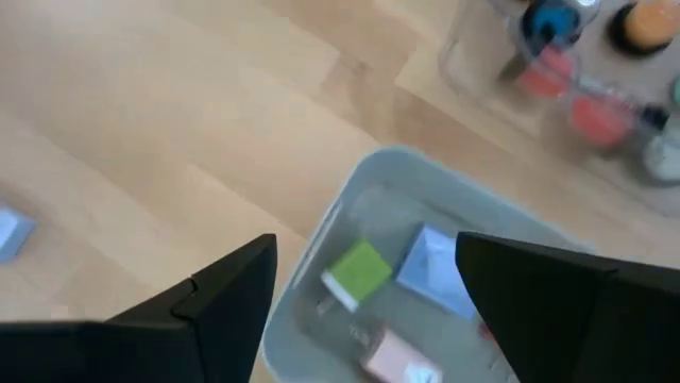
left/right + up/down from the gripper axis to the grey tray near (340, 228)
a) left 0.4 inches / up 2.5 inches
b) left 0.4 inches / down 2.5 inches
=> b
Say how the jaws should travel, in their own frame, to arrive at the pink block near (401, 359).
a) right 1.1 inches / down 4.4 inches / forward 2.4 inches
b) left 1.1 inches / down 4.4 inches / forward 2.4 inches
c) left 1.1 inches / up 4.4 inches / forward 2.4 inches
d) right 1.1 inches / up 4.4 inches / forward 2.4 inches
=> a
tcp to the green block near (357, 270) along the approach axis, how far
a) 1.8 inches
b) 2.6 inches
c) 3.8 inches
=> c
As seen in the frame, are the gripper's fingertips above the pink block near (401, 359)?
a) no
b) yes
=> b
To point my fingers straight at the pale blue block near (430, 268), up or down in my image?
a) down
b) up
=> a
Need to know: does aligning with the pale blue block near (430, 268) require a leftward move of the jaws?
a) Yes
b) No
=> b
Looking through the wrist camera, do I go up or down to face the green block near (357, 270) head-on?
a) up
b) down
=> b
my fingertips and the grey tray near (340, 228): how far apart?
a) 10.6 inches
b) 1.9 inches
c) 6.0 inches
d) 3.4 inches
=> c
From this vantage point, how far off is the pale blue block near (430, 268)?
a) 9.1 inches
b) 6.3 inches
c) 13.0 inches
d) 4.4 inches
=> a
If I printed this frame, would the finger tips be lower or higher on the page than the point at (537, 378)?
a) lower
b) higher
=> b
